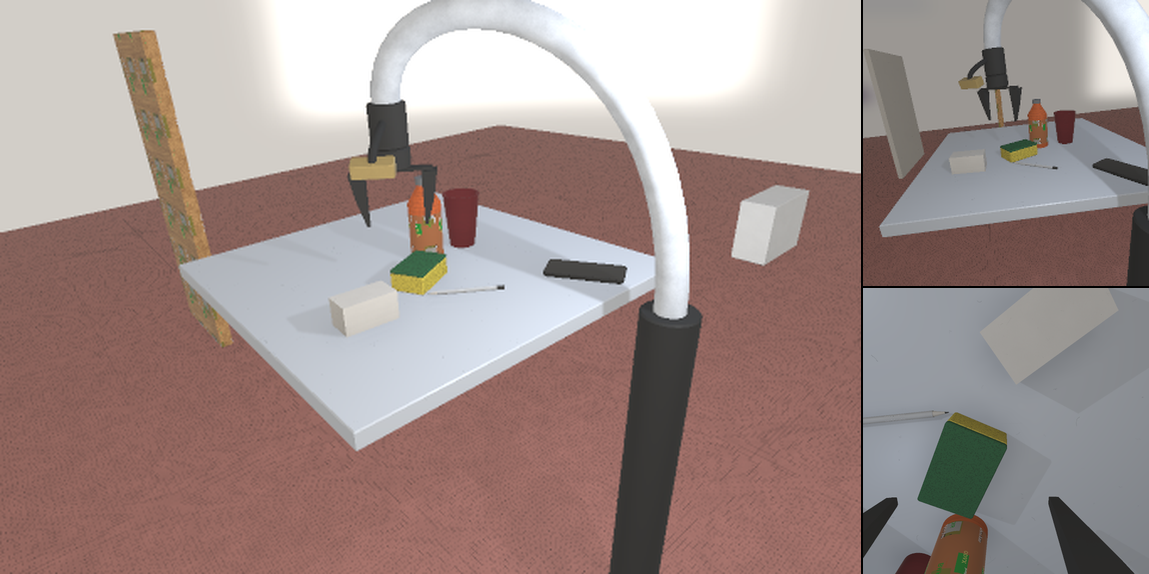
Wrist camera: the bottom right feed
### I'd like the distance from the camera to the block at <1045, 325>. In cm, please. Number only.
16.6

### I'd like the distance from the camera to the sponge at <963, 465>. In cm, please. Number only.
21.9

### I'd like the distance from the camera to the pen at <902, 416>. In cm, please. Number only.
23.5

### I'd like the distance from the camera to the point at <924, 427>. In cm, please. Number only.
24.7

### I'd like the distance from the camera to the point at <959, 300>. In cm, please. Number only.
20.3

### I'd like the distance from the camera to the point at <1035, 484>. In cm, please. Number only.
27.5

